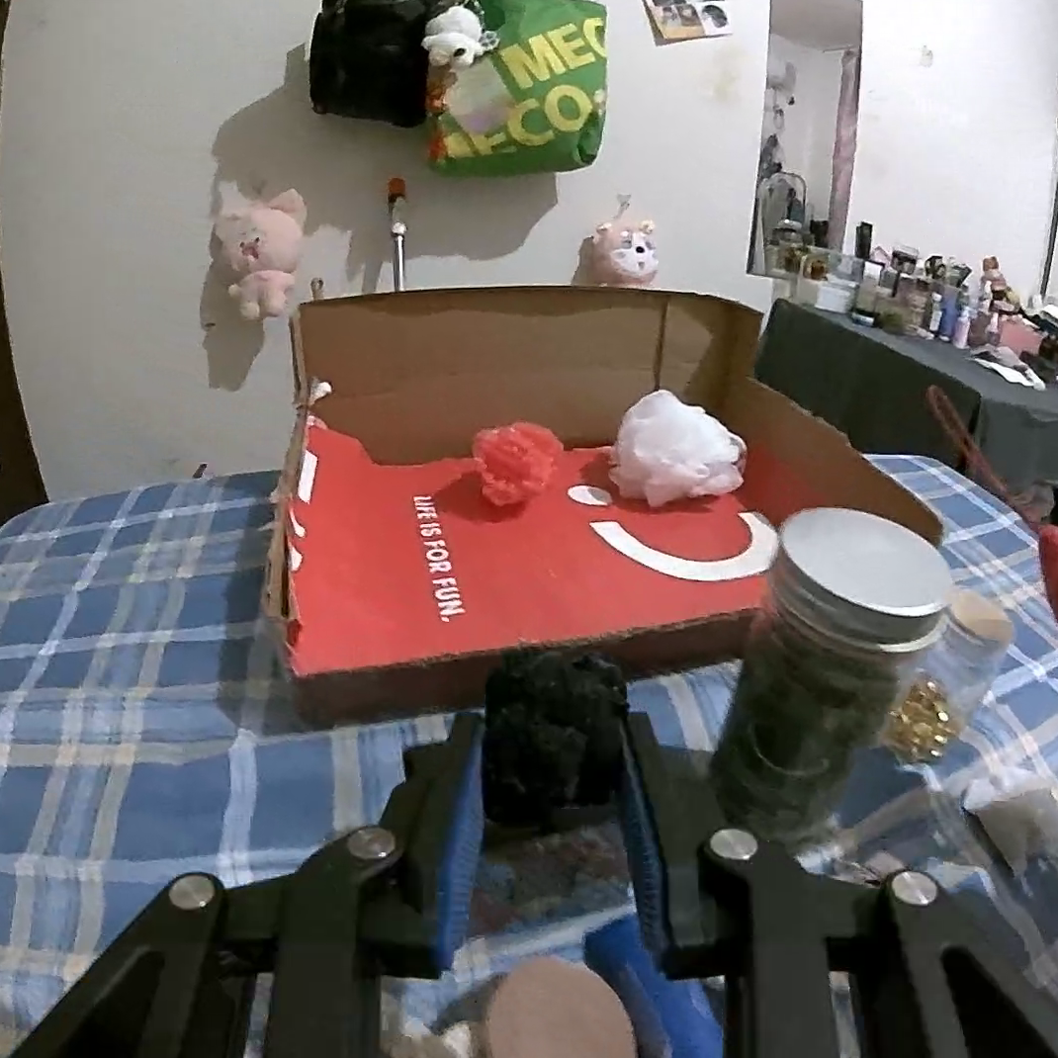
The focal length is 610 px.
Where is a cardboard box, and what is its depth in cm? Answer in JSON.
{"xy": [401, 584], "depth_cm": 33.9}
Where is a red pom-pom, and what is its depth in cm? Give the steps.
Location: (517, 456)
Endpoints: (511, 425), (530, 498)
Apparent size = √((530 − 511)² + (498 − 425)²) = 75 px
Physical size ≈ 5.1 cm
Depth = focal length × physical size ÷ apparent size = 610 × 5.1 ÷ 75 = 41.5 cm
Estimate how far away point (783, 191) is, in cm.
117.7
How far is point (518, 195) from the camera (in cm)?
108.6
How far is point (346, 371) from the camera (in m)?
0.412
